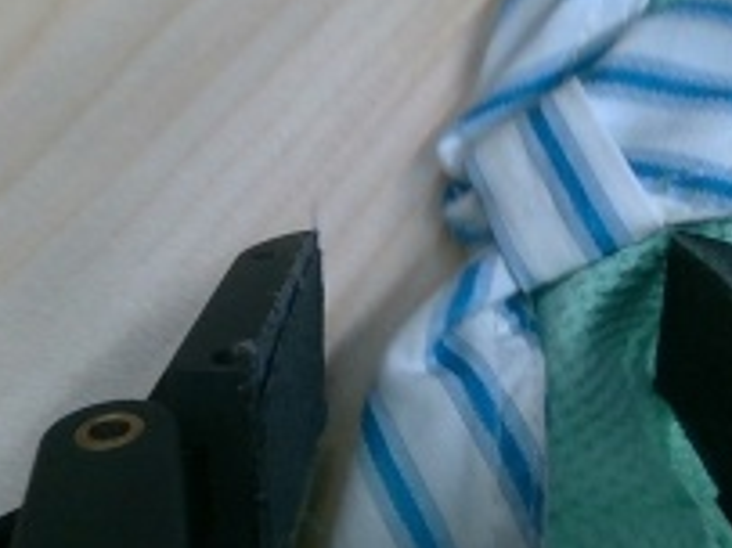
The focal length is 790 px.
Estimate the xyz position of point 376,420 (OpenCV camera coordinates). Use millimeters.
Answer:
(1, 16, 89)

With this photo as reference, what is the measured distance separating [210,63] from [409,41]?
3.5cm

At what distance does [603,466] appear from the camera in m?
0.087

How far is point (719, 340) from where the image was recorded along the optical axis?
80 mm

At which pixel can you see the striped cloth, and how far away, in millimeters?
(722,84), 93 millimeters

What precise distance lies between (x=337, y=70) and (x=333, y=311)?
0.144ft

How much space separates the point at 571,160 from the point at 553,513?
0.041 m

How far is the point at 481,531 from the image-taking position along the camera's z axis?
83mm

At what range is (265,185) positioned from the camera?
0.127 m

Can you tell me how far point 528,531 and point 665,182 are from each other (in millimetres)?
44

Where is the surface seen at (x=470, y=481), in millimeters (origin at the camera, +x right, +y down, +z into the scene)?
(11, 22, 84)

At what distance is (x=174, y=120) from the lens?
13.0 centimetres

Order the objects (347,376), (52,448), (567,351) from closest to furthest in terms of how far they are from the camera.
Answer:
(52,448) → (567,351) → (347,376)

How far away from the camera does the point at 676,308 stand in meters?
0.089

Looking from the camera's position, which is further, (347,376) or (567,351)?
(347,376)

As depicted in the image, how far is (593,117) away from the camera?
93 millimetres

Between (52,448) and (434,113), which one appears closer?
(52,448)

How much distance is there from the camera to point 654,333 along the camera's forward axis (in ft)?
0.310
